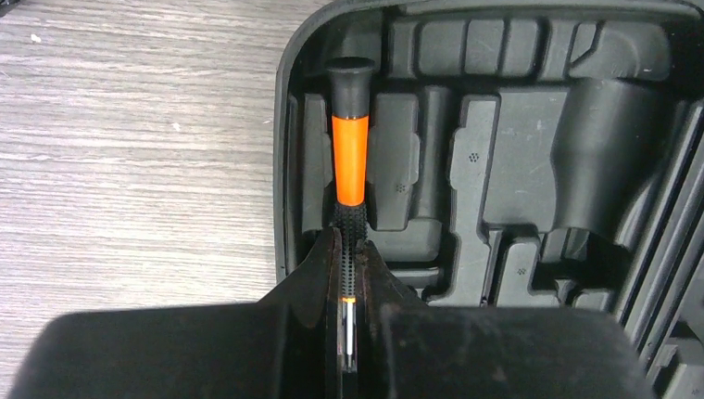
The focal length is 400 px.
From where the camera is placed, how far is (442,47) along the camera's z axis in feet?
0.44

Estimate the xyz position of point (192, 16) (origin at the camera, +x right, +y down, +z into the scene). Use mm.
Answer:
(-57, -66, 143)

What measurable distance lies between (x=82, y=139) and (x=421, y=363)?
17.6cm

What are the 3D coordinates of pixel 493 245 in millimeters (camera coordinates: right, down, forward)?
(57, 19, 161)

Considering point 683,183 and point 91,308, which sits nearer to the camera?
point 683,183

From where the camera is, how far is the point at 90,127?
162 mm

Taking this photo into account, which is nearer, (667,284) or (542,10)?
(542,10)

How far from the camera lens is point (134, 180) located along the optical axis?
0.17m

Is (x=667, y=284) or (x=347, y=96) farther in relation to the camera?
(x=667, y=284)

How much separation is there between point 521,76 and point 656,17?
0.139ft

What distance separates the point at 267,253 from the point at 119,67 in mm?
97

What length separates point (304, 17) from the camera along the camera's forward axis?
0.469ft

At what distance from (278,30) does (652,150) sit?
145mm

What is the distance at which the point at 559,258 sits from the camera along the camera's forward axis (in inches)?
6.69

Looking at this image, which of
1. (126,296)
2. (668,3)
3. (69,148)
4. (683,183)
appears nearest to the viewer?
(668,3)

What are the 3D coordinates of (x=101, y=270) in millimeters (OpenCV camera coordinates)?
(-121, 34, 194)

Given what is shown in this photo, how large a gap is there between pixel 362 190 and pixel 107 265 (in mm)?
138

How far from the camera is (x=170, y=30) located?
145 mm

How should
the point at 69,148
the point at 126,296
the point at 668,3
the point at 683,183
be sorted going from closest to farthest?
the point at 668,3
the point at 683,183
the point at 69,148
the point at 126,296

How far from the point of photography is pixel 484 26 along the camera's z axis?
13.3 centimetres

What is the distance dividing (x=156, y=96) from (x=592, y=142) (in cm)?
16.9

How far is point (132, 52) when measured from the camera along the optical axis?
149 mm

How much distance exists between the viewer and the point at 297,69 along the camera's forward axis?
4.70 inches
